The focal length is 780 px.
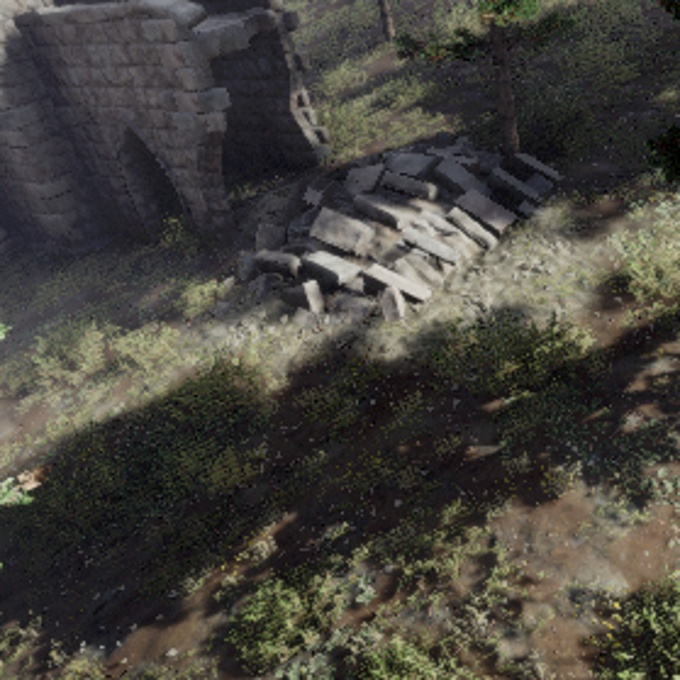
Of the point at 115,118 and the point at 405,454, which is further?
the point at 115,118

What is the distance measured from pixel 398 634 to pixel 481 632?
1.01 m

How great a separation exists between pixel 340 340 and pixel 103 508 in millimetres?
4799

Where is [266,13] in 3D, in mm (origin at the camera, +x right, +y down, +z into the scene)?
(-1358, -6933, 18746)

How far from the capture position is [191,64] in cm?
1668

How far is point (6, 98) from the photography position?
2036 cm

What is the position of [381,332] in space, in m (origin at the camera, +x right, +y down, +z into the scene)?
(0.80, -0.07, 13.97)

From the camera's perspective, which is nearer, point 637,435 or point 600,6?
point 637,435

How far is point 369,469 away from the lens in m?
11.2

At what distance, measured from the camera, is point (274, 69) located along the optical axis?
20.0 m

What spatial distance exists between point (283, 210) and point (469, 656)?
12631 millimetres

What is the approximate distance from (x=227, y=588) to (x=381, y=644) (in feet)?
7.91

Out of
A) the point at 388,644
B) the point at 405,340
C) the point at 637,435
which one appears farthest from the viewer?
the point at 405,340

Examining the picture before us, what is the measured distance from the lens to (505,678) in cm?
780

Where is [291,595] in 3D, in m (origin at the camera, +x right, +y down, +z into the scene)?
(-0.57, 3.16, 9.50)

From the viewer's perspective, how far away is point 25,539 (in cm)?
1294

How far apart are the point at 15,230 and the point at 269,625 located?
17436 millimetres

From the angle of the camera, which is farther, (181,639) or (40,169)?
(40,169)

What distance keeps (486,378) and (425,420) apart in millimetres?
1159

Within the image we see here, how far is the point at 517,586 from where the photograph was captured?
8488 millimetres

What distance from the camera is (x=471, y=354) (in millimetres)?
12659

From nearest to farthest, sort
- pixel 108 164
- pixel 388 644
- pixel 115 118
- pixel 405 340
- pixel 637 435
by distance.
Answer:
pixel 388 644 < pixel 637 435 < pixel 405 340 < pixel 115 118 < pixel 108 164

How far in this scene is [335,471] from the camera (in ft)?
37.7
